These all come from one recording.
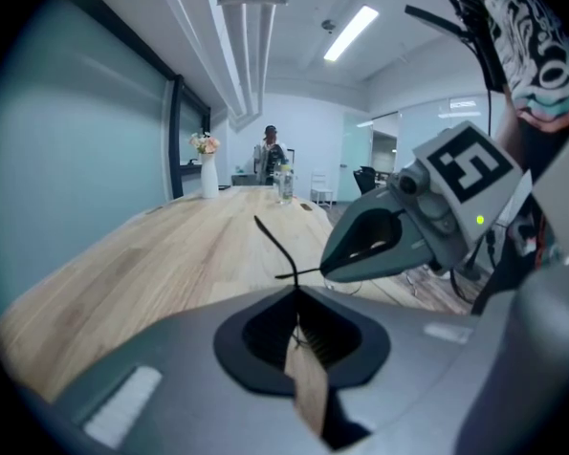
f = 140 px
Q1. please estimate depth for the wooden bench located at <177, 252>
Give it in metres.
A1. 0.27 m.

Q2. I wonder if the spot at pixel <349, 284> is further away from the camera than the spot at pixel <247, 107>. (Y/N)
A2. N.

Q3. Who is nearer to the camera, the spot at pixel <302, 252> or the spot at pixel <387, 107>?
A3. The spot at pixel <302, 252>.

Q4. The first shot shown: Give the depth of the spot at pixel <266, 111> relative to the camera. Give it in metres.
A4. 2.56 m.

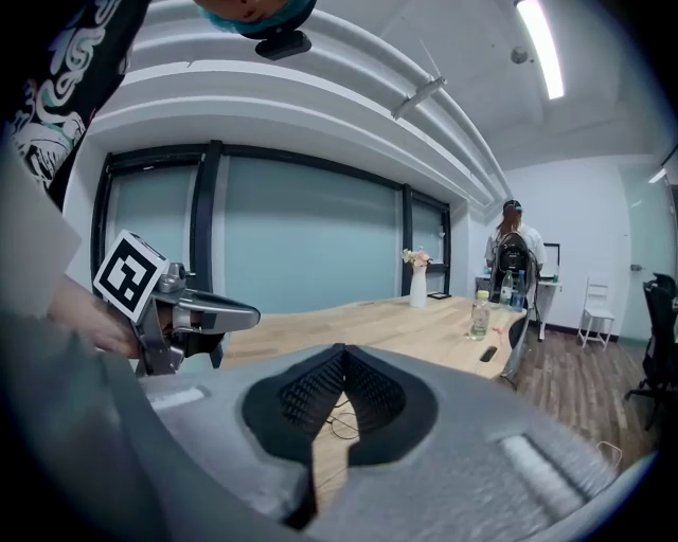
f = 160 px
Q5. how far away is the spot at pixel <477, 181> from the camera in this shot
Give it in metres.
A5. 1.61 m.

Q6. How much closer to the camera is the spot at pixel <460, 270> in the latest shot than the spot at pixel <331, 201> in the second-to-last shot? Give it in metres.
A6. 1.49 m.

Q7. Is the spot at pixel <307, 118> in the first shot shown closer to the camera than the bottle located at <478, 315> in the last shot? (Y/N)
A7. N.

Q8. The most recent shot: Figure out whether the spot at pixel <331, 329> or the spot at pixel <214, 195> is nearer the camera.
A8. The spot at pixel <331, 329>.

